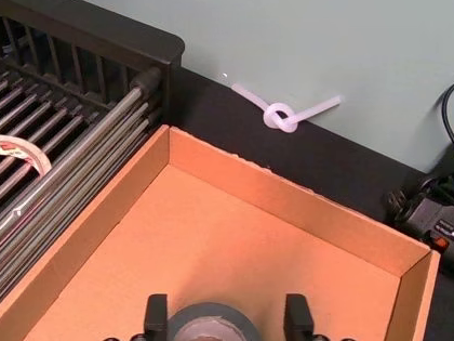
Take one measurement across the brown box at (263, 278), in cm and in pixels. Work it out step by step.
Real size ≈ 23.3 cm
Edges: (21, 281), (435, 277)
Size in the image = √((435 − 21)² + (281 − 277)²) = 414 px
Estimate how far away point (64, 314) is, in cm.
25.5
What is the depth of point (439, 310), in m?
0.277
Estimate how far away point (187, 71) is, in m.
0.410
